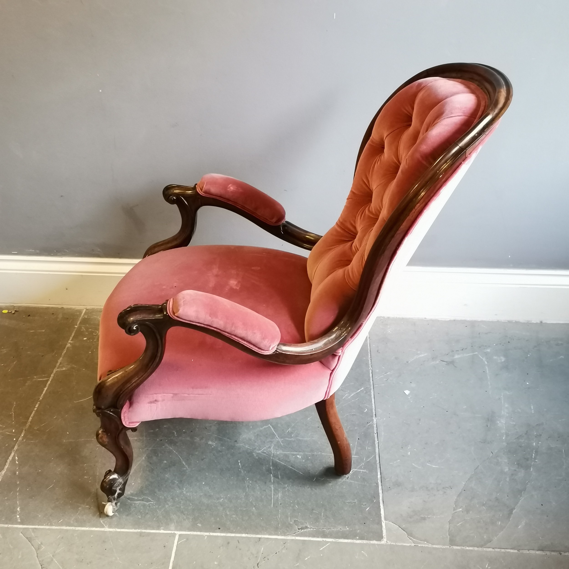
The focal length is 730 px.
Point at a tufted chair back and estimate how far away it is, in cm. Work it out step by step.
Pixel: (387, 186)
Opposite edges: (305, 331), (450, 79)
Apparent size = √((450 − 305)² + (331 − 79)²) = 291 px
True size ≈ 62.5 cm
Distance = focal length × true size ÷ apparent size = 730 × 62.5 ÷ 291 = 156.8 cm
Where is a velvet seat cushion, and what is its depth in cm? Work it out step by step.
Pixel: (206, 356)
Opposite edges: (100, 339), (303, 336)
Apparent size = √((303 − 100)² + (339 − 336)²) = 203 px
True size ≈ 45.7 cm
Distance = focal length × true size ÷ apparent size = 730 × 45.7 ÷ 203 = 164.3 cm
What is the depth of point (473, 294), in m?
2.326
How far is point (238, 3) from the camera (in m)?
1.767
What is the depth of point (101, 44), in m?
1.841
